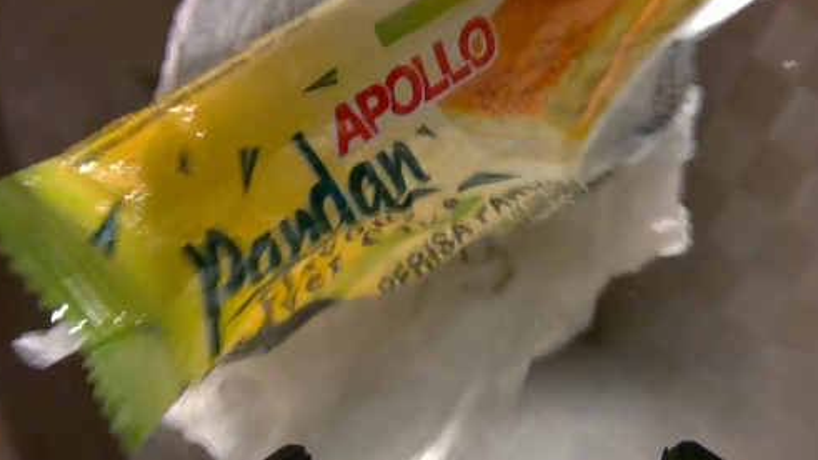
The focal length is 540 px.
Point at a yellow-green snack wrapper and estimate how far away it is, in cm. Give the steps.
Position in the image: (384, 137)
Edges: (304, 17), (440, 261)
Size in pixels = √((440 − 304)² + (261 − 17)²) = 279 px
Physical size ≈ 4.4 cm
Depth = focal length × physical size ÷ size in pixels = 540 × 4.4 ÷ 279 = 8.5 cm
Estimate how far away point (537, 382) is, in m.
0.122
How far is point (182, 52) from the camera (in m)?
0.102
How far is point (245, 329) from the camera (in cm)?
8.8
